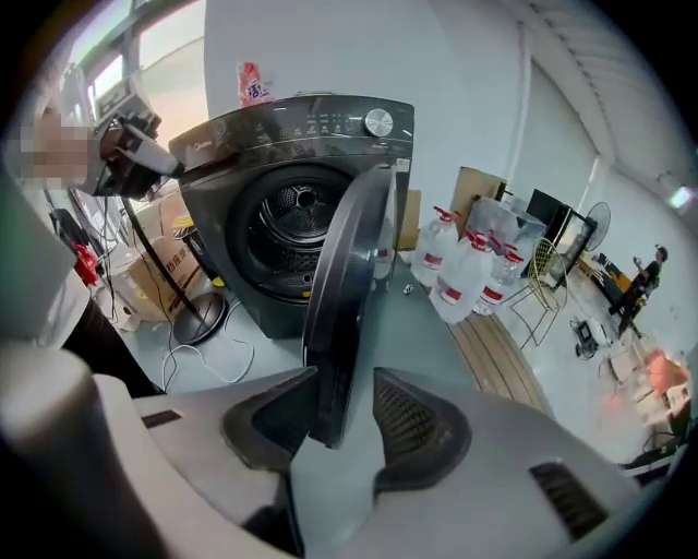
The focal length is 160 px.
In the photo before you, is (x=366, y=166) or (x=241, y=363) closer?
(x=366, y=166)

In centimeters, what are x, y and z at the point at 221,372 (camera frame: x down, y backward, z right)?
(42.9, -61.1, -61.2)

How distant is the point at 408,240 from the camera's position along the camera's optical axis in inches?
54.08

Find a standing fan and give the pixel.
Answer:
[597, 224]

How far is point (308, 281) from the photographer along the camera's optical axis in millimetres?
574

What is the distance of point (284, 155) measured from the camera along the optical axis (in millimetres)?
282

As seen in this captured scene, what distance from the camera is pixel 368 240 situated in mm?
97

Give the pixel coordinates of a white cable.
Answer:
[199,353]

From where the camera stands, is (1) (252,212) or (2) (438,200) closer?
(1) (252,212)

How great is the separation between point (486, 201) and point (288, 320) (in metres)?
1.641

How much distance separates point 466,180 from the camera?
1.068 m

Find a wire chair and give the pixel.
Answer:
[546,283]

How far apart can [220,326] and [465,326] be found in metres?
1.458

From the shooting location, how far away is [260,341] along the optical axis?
74.4cm

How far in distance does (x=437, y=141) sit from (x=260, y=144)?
1.223 meters

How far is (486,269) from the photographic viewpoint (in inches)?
25.44

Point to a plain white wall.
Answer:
(315, 56)

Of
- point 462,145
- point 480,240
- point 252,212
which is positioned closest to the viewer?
point 252,212

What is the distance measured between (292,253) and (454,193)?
1384 millimetres

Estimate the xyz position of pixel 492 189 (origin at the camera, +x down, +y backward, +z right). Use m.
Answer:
(-0.869, -1.126, 1.321)

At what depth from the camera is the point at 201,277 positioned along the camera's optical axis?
1088 millimetres
